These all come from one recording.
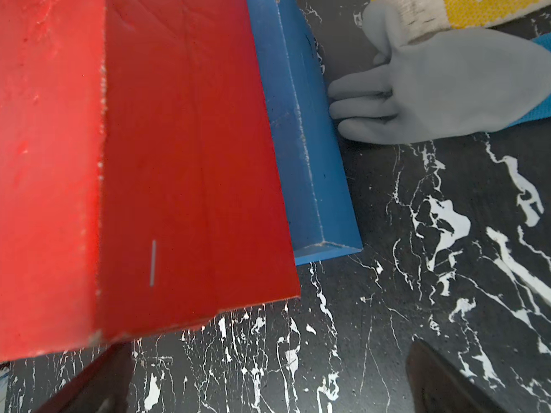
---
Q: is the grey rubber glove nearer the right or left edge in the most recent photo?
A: Right
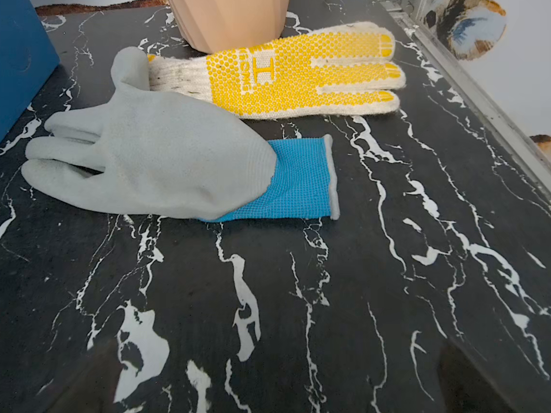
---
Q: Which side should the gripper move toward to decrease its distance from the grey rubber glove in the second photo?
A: Left
